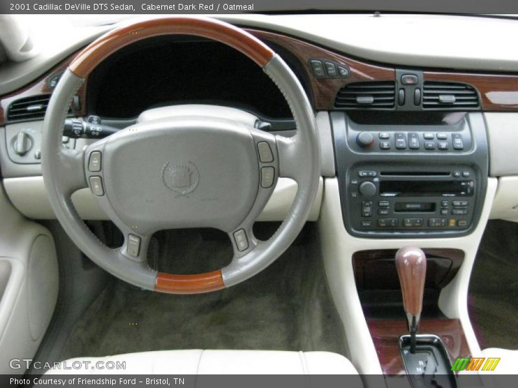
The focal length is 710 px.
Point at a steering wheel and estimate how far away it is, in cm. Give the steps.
Location: (183, 168)
Edge pixels: (43, 170), (319, 166)
Span in the image = √((319 - 43)² + (170 - 166)²) = 276 px
True span ≈ 39.6 cm
Distance from the camera = focal length × true span / span in the image = 710 × 39.6 / 276 = 101.9 cm
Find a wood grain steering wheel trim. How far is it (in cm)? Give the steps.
Location: (169, 28)
Edge pixels: (70, 63), (267, 46)
Span in the image = √((267 - 70)² + (63 - 46)²) = 198 px
True span ≈ 25.6 cm
Distance from the camera = focal length × true span / span in the image = 710 × 25.6 / 198 = 91.8 cm
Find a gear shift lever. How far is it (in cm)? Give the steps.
Location: (411, 285)
Edge pixels: (410, 246), (414, 352)
Span in the image = √((414 - 410)² + (352 - 246)²) = 106 px
True span ≈ 16.7 cm
Distance from the camera = focal length × true span / span in the image = 710 × 16.7 / 106 = 111.9 cm
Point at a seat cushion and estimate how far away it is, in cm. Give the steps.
Location: (213, 363)
Edge pixels: (47, 373), (350, 363)
Span in the image = √((350 - 47)² + (373 - 363)²) = 303 px
True span ≈ 45.0 cm
Distance from the camera = focal length × true span / span in the image = 710 × 45.0 / 303 = 105.4 cm
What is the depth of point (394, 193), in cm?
120.9
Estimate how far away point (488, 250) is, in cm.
161.1
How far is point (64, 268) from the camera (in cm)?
144.5
